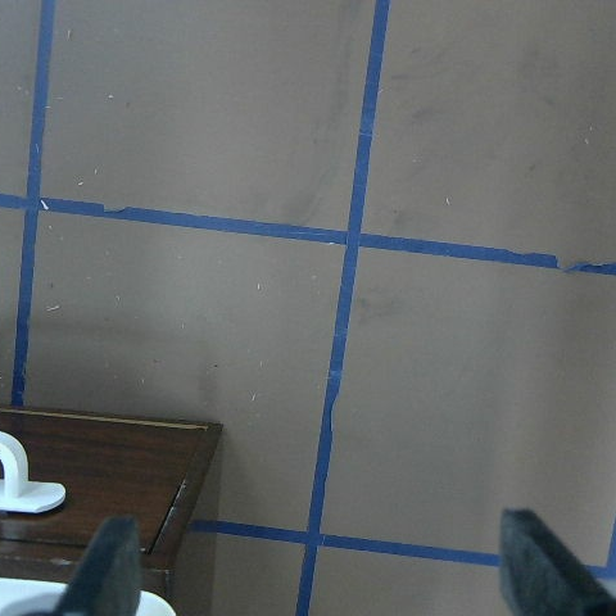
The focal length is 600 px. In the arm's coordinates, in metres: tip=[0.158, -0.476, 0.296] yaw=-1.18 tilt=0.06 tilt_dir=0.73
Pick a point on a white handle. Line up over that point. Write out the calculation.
White handle: pixel (16, 493)
Spot straight below the gripper: (298, 366)
Offset right in the image ≈ -0.150 m
Offset up in the image ≈ -0.040 m
Image right, in the arm's axes = (cos(yaw), sin(yaw)) = (cos(-1.18), sin(-1.18)) = (0.381, -0.925)
Image up, in the arm's axes = (-sin(yaw), cos(yaw)) = (0.925, 0.381)
Move = offset right × image right + offset up × image up = -0.150 × (0.381, -0.925) + (-0.040) × (0.925, 0.381) = (-0.094, 0.124) m
Goal = tip + move = (0.158, -0.476) + (-0.094, 0.124) = (0.064, -0.352) m
Length of the move = √((-0.094)² + 0.124²) = 0.156 m
Lined up before moving (within 0.02 m)? 0.156 ≥ 0.02, so no
